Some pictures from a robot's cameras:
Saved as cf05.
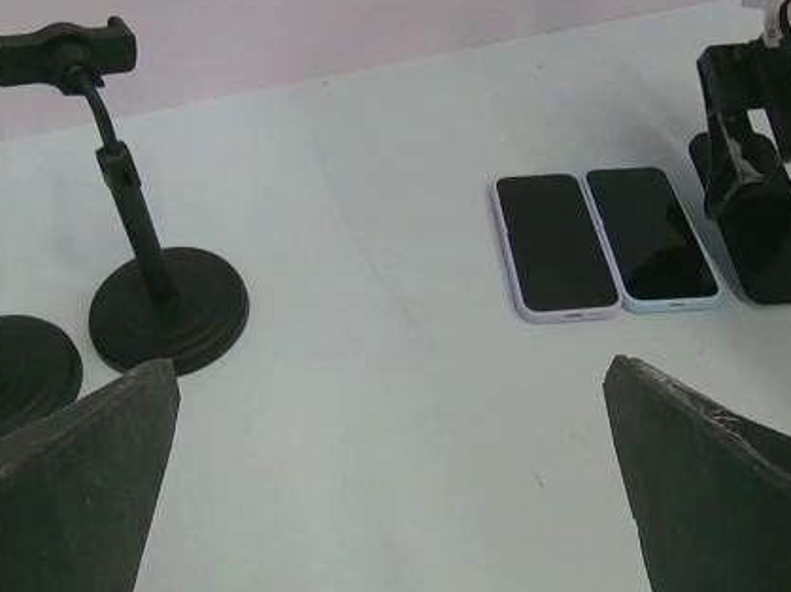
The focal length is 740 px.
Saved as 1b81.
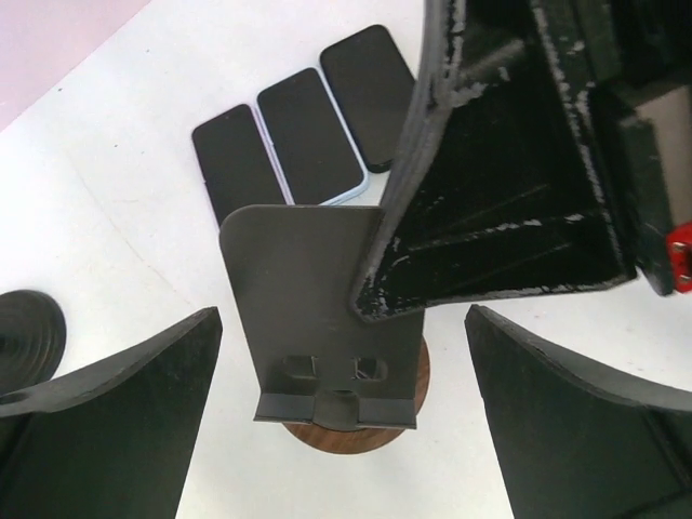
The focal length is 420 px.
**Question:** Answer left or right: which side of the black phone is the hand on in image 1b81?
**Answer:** right

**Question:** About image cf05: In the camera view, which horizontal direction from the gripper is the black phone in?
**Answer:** right

